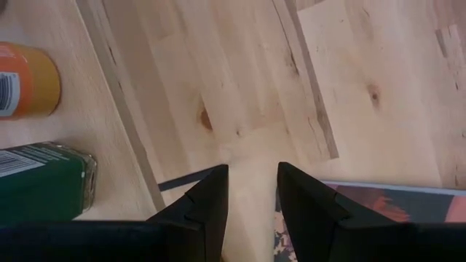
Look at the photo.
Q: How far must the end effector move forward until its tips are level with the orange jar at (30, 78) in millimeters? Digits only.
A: 41
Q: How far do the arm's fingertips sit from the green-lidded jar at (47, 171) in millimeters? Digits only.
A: 113
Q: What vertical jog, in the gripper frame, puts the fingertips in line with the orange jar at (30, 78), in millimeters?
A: up: 39
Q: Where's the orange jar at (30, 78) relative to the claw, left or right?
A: left
